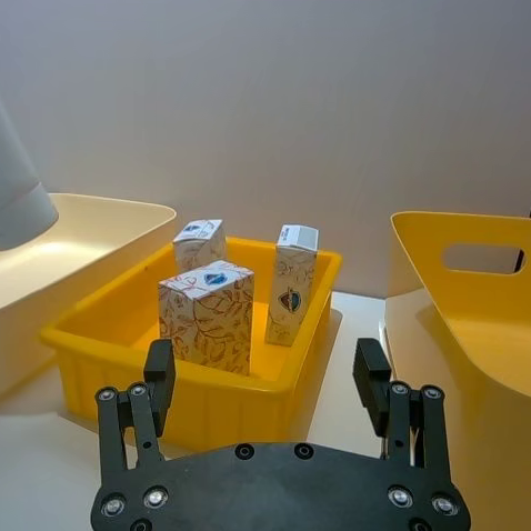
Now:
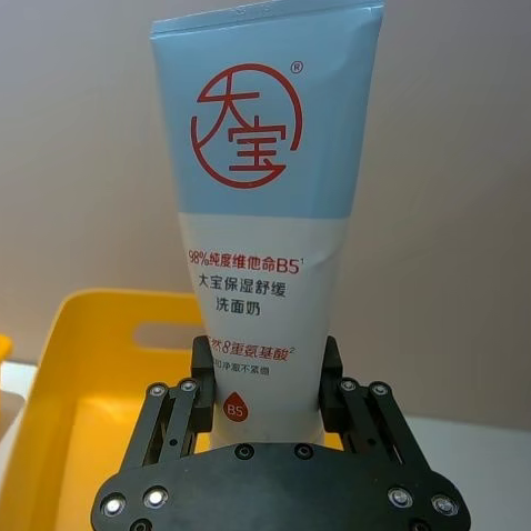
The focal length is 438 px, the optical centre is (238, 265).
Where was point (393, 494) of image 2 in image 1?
on the gripper
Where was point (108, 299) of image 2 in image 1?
[423, 219]
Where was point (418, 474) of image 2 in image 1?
on the gripper
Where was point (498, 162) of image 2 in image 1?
out of view
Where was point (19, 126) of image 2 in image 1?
[343, 76]
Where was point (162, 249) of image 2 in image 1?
[470, 175]
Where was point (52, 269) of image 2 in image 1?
[362, 202]
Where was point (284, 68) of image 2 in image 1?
out of view
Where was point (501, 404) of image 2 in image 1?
out of view
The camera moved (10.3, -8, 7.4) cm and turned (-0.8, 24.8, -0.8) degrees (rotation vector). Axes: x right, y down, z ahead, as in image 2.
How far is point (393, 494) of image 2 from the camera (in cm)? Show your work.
In image 1: it moves with the camera, so can't triangulate
Depth by eye: about 10.9 cm
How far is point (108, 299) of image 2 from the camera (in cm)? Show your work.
In image 1: (423, 219)
Lens distortion: small
With the camera's turn undone = (423, 219) rotated by (0.8, -24.8, 0.8) degrees = (224, 218)
Shift in x = 224 - 108 = 116 px
Pixels from centre = 224 - 238 = -14 px
Depth = (focal length * move right - pixels from centre * move ahead) / shift = (438 * 10.3 - (-14) * 7.4) / 116 = (4511.4 - (-103.6)) / 116 = 4615 / 116 = 39.8 cm
